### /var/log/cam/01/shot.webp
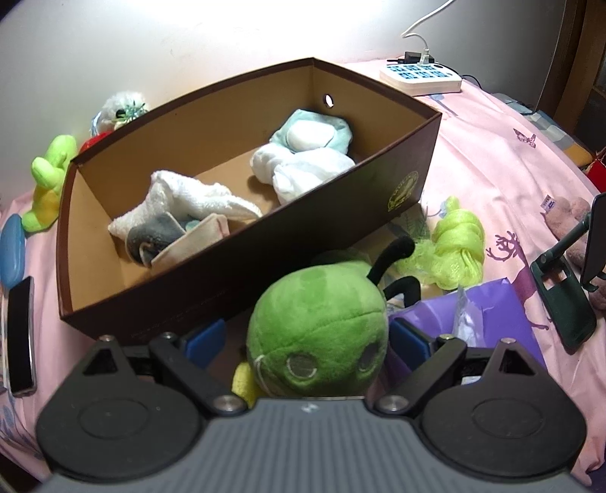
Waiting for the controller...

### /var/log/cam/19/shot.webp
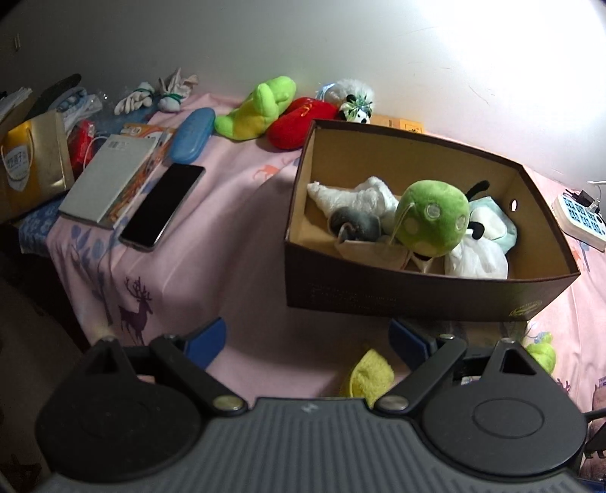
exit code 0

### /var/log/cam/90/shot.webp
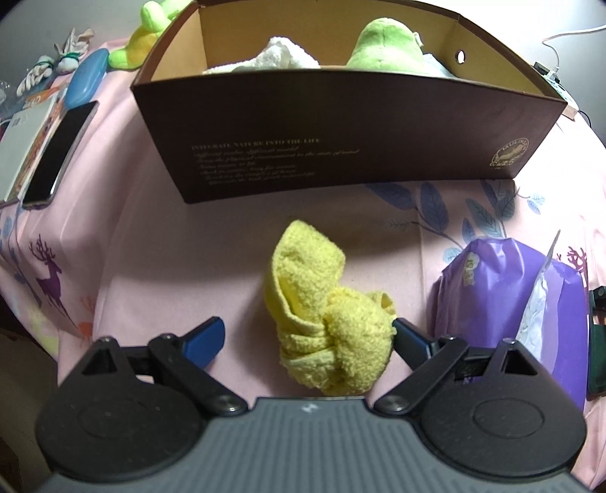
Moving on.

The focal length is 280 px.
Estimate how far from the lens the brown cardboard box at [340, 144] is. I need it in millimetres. about 169 mm
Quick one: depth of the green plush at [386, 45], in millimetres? about 176 mm
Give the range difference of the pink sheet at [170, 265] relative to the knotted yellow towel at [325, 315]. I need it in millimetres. about 48 mm
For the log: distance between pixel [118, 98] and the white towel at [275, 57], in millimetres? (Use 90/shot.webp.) about 268 mm
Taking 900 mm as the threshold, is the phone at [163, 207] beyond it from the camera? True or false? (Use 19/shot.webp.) false
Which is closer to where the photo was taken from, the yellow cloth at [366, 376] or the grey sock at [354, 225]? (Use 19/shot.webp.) the yellow cloth
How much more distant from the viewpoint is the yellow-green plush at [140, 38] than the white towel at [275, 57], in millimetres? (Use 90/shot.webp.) about 78 mm
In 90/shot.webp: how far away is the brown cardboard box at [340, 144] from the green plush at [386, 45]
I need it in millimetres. about 105 mm
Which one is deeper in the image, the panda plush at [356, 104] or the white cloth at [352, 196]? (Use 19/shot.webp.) the panda plush
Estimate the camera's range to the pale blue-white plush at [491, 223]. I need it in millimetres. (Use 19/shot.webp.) about 366 mm
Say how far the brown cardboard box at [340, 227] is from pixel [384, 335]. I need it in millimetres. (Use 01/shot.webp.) about 112 mm
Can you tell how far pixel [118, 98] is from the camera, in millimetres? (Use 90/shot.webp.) about 296 mm
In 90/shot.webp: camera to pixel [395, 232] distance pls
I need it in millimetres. about 207 mm
